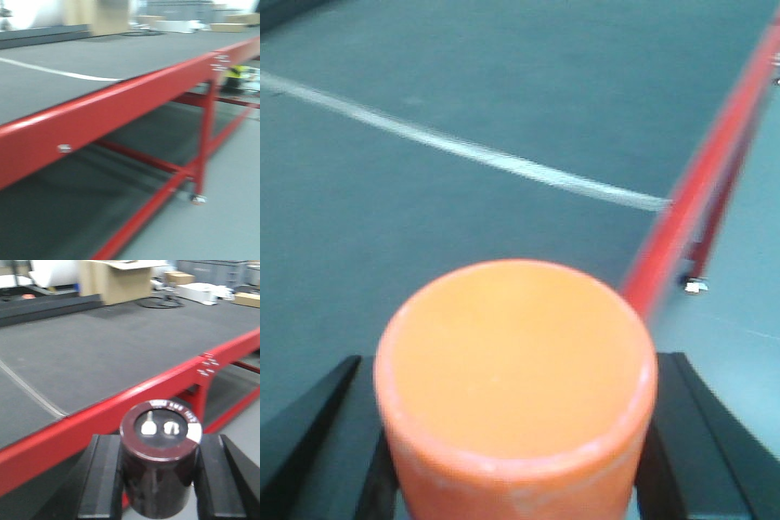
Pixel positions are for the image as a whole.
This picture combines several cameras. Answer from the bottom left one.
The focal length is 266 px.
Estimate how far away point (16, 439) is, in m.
0.576
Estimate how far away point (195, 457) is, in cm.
10.1
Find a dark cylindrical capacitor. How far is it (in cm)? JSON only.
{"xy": [160, 441], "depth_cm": 9.8}
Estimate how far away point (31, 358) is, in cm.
92.2
